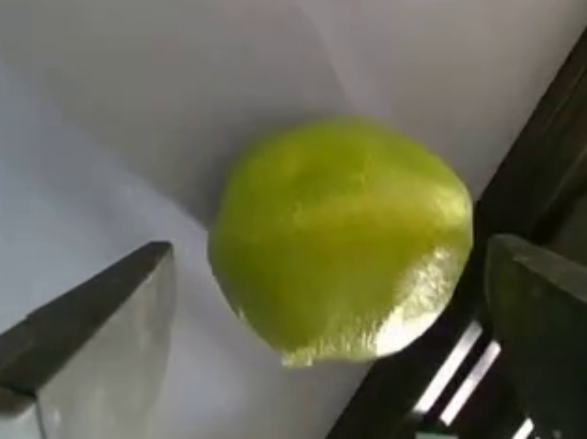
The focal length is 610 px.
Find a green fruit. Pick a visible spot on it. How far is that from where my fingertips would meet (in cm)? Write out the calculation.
Where the fingertips would meet: pixel (327, 272), depth ≈ 10.9 cm
Green fruit: pixel (340, 233), depth ≈ 11.1 cm
Forward = object depth - fingertip depth = 11.1 - 10.9 = 0.2 cm
Right of the fingertips ≈ 0.3 cm
Down from the fingertips ≈ -0.7 cm
Straight-line distance = sqrt(forward^2 + right^2 + down^2) = sqrt(0.2^2 + 0.3^2 + (-0.7)^2) = 0.8 cm
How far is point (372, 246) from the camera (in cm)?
11.2
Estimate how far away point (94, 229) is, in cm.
14.2
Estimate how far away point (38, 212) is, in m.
0.138
